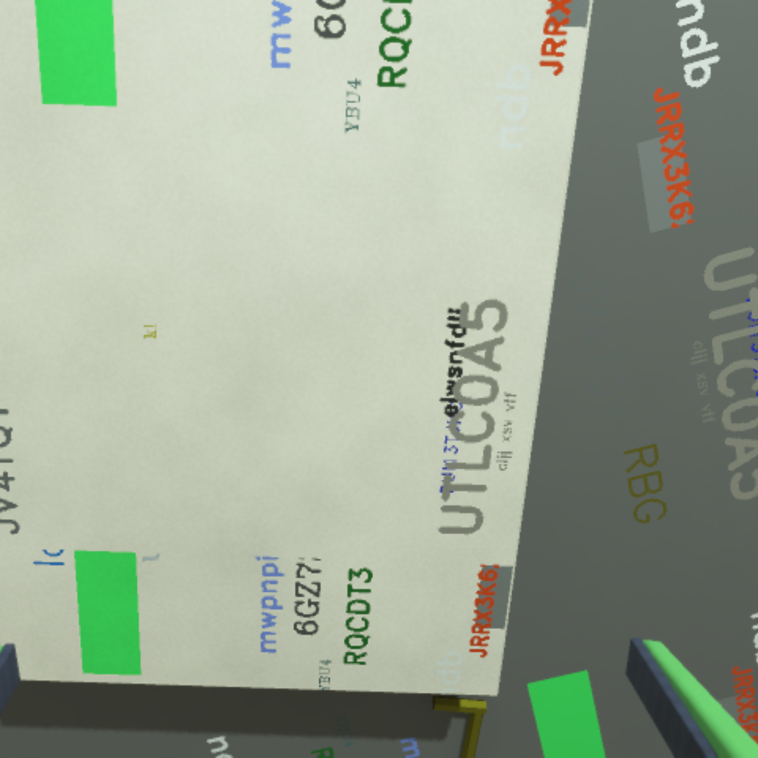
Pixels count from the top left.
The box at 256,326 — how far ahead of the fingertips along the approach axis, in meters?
0.060
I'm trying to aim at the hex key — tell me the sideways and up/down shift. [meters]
right 0.047; down 0.087
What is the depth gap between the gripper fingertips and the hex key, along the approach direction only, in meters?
0.081
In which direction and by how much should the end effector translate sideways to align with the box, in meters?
left 0.014
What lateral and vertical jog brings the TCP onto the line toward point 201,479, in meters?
left 0.028; up 0.002
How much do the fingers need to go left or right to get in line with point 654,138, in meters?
right 0.079
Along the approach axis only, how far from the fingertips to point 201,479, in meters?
0.059
